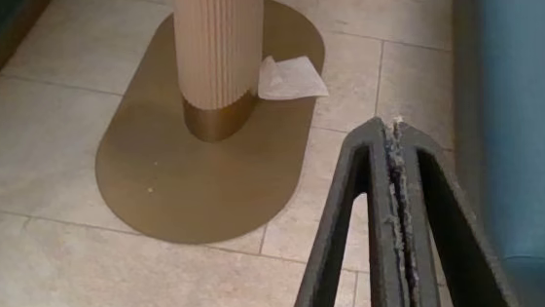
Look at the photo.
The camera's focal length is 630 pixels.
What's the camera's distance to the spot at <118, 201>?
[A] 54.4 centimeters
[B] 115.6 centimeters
[B]
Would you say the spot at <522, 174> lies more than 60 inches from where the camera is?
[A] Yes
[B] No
[B]
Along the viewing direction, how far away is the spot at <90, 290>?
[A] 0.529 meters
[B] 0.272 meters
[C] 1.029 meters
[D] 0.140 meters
[C]
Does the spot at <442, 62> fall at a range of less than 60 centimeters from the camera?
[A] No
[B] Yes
[A]
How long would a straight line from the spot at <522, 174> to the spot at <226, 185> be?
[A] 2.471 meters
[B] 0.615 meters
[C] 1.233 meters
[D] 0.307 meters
[B]
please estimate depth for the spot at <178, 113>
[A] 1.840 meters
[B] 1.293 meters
[B]
